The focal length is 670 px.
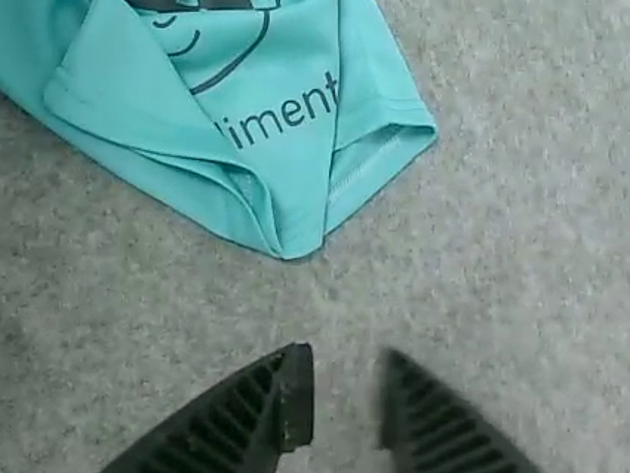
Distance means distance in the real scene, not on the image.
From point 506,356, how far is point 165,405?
0.192 m

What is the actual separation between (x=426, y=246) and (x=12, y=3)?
22.7 centimetres

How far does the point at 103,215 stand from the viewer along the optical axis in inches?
12.32

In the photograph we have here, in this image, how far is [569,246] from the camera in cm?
40.4

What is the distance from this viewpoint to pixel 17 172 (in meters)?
0.303

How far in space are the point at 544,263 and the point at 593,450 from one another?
117 millimetres

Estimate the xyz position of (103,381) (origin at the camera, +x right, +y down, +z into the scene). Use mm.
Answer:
(-95, 65, 305)

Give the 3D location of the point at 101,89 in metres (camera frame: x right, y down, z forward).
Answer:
(-0.091, -0.063, 0.296)

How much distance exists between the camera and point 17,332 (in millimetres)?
296

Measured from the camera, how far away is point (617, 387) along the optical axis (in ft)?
1.327

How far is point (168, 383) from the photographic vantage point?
1.031ft

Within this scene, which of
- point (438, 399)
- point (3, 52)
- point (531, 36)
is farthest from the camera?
point (531, 36)

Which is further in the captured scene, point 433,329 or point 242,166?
point 433,329

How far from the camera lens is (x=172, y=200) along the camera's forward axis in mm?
316

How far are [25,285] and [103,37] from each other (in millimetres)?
111

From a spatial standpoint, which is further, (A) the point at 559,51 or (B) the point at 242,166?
(A) the point at 559,51

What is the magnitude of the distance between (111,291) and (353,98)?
15.1cm

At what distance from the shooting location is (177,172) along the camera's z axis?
1.019 feet

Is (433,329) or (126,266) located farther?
(433,329)

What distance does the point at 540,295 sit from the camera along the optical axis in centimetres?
39.2

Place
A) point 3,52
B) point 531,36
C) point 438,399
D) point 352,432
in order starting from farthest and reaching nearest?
point 531,36, point 352,432, point 3,52, point 438,399

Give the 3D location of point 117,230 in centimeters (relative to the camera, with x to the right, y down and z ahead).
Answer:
(-9.0, -0.3, 31.5)

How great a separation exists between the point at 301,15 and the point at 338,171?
0.077 metres
